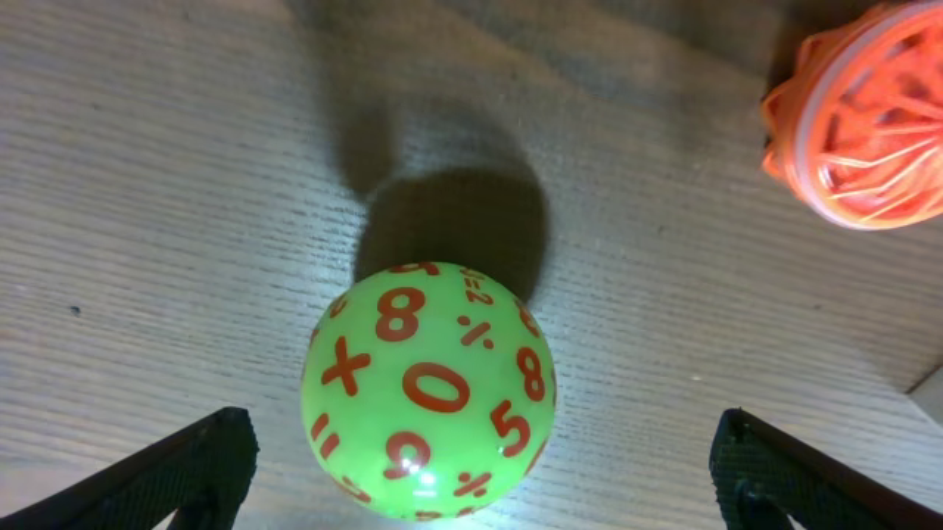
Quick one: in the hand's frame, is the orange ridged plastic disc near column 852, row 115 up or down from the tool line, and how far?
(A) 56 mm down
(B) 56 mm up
B
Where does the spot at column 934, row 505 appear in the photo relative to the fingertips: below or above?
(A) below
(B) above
A
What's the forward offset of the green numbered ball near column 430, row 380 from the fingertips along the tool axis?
7 mm
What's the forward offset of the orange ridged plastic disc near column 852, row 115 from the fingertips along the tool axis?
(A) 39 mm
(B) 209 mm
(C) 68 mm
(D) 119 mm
A
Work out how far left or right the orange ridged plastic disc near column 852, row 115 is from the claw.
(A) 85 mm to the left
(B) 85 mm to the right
B
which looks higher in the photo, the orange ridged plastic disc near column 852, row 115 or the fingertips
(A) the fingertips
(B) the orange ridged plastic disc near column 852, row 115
B
